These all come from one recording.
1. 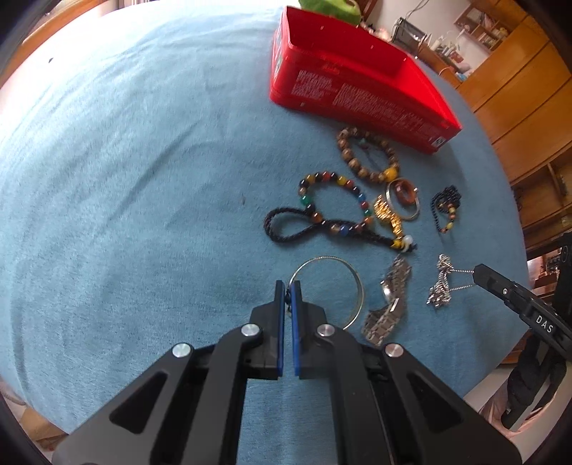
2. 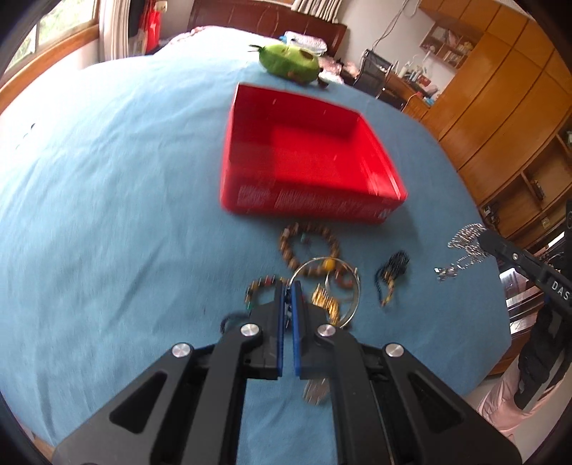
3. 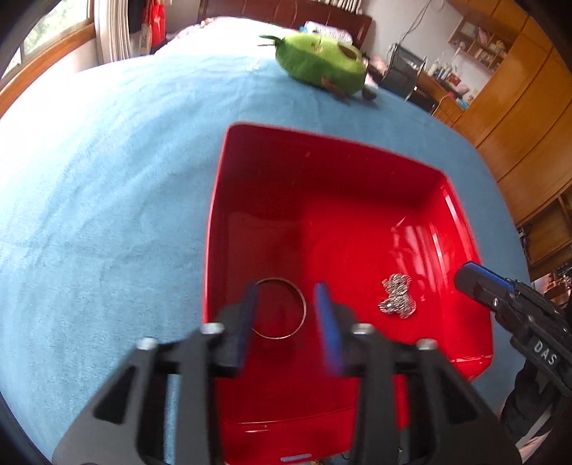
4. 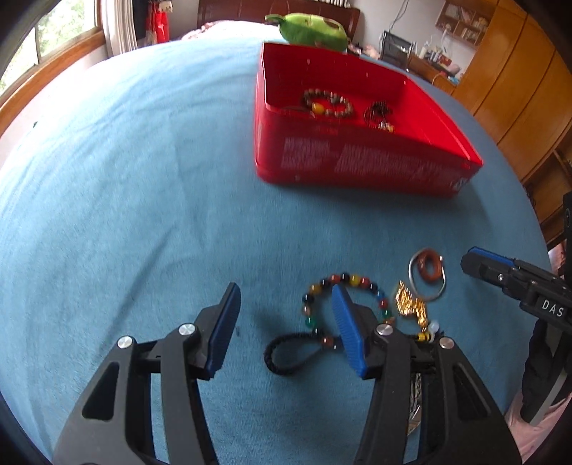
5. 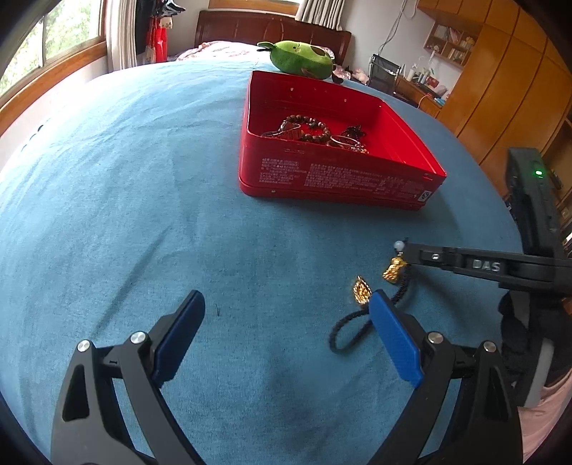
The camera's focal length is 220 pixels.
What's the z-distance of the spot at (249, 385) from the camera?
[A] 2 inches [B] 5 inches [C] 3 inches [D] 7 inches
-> B
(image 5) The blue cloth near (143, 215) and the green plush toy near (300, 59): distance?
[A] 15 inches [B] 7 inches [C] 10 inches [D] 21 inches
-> D
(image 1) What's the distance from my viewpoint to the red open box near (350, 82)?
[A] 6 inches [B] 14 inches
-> A
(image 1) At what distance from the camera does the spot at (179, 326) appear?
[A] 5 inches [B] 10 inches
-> A
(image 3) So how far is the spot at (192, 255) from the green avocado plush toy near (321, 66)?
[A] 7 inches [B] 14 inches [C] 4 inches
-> B
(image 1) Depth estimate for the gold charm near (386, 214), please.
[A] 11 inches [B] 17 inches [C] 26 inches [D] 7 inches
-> D
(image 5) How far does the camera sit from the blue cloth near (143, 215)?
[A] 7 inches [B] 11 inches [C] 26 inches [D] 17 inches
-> A
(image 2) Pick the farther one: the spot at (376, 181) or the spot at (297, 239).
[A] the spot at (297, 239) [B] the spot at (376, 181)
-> B
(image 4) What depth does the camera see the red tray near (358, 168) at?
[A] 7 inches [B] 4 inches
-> A
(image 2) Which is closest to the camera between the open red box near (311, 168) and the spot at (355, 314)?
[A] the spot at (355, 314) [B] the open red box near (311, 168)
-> A
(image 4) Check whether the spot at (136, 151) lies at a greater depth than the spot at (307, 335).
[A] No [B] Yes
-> B
